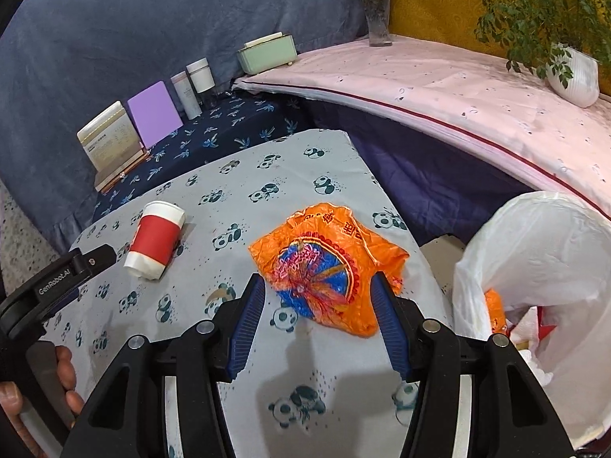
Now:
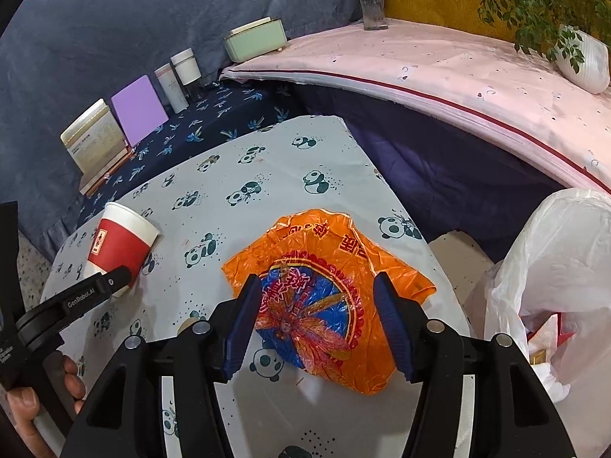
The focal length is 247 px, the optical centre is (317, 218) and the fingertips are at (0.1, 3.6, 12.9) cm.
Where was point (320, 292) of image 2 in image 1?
[327, 264]
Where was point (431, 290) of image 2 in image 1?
[405, 255]
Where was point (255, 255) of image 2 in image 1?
[275, 238]
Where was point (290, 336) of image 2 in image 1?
[303, 295]
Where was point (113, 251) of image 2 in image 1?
[153, 239]
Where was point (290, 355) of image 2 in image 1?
[304, 309]
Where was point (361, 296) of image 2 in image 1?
[357, 266]
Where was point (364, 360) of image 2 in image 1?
[359, 310]
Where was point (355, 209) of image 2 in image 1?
[355, 205]
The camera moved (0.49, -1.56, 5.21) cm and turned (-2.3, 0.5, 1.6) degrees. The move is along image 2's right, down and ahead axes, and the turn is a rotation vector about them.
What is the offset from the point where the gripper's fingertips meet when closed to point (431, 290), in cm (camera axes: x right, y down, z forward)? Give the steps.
Same point in image 1: (405, 255)
Lens distortion: too large to triangulate
Estimated depth ~ 12.0 cm
Right of the camera ~ 6.2 cm
Down from the camera ~ 3.9 cm
From the fingertips = (right, down, depth) - fingertips = (6.2, 3.9, 12.0) - (0.1, 3.6, 12.9) = (6.1, 0.3, -0.9) cm
If I closed now, would that point be between the fingertips? no
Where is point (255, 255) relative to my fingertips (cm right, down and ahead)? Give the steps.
Same point in image 1: (275, 238)
Lens distortion: small
With the camera's turn undone = (275, 238) rotated by (2.3, -0.5, -1.6) degrees = (273, 229)
Parallax in y = 229 - 255 = -26 px
Pixels from centre = 229 - 218 = 11 px
Depth = (focal length * move down - pixels from centre * move ahead) / parallax = (247 * (-1.56) - 11 * 5.21) / (-26) = (-385.32 - 57.31) / (-26) = -442.63 / (-26) = 17.0 cm
Right of the camera ~ -4.5 cm
Down from the camera ~ 2.6 cm
From the fingertips = (right, down, depth) - fingertips = (-4.5, 2.6, 17.0) - (0.1, 3.6, 12.9) = (-4.6, -1.0, 4.1) cm
If I closed now, would that point be between the fingertips? no
